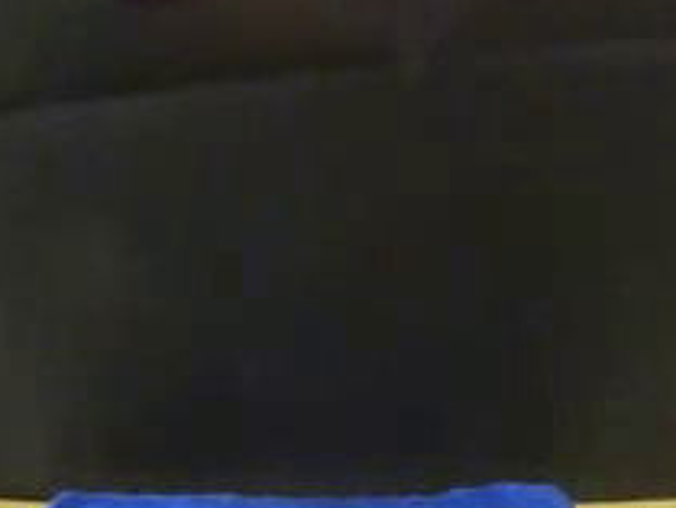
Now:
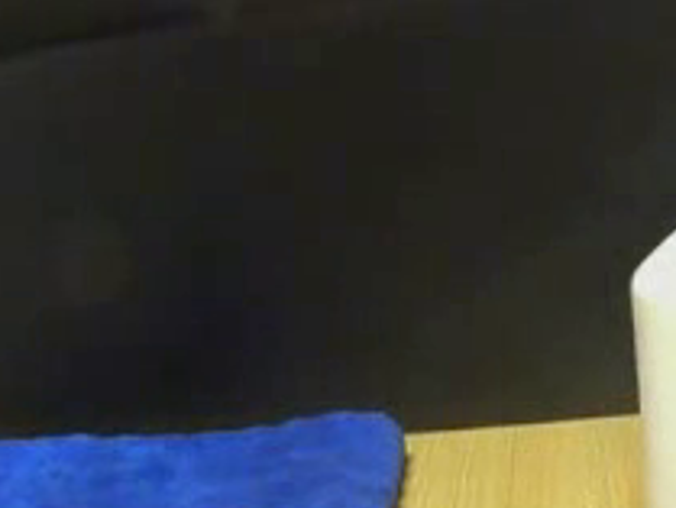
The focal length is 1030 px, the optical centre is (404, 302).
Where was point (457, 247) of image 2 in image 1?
[652, 313]
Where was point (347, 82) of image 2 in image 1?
[548, 134]
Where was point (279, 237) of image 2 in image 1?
[462, 294]
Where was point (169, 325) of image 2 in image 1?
[332, 380]
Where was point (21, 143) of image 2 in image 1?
[180, 179]
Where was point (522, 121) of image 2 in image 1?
out of view
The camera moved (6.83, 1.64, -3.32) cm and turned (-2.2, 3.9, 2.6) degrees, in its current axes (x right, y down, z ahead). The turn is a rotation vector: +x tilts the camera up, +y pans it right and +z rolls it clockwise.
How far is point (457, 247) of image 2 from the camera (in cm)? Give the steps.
Same point in image 1: (652, 313)
Lens distortion: too large to triangulate
Depth ~ 60.8 cm
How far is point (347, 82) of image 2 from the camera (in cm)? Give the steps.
Same point in image 1: (548, 134)
Lens distortion: too large to triangulate
Depth ~ 58.2 cm
